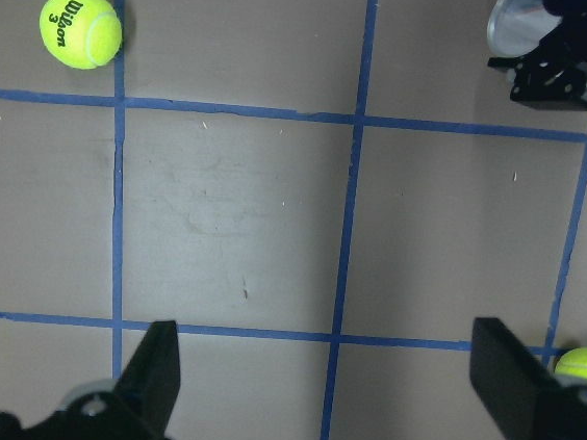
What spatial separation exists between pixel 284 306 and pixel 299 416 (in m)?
0.137

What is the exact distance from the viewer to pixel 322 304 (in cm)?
53.2

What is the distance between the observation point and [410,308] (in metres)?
0.536

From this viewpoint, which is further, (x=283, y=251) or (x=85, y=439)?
(x=283, y=251)

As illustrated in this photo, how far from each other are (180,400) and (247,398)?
2.98 inches

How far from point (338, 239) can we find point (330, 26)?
21.4 centimetres

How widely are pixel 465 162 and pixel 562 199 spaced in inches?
4.41

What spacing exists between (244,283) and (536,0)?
377 millimetres

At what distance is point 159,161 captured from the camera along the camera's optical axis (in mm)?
492

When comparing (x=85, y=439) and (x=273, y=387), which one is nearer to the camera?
(x=85, y=439)

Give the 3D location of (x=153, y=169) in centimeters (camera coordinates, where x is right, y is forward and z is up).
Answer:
(-14.3, 49.4, 5.2)

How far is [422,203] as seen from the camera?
50.8 centimetres

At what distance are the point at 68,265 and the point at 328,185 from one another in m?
0.288

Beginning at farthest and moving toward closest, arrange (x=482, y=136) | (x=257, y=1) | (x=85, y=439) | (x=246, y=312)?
(x=246, y=312) → (x=482, y=136) → (x=257, y=1) → (x=85, y=439)

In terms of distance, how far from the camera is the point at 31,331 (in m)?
0.532

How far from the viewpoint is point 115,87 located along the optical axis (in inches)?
18.66

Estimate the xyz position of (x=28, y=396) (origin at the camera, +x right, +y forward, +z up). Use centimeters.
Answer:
(-30.0, 55.1, -20.0)

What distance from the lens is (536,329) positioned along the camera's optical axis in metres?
0.545

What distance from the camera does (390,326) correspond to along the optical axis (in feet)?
1.773

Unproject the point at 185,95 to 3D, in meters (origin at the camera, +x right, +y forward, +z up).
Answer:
(-0.106, 0.477, 0.123)

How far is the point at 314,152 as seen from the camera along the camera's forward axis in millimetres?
493

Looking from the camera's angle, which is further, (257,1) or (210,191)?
(210,191)

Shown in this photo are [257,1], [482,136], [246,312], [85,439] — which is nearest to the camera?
[85,439]
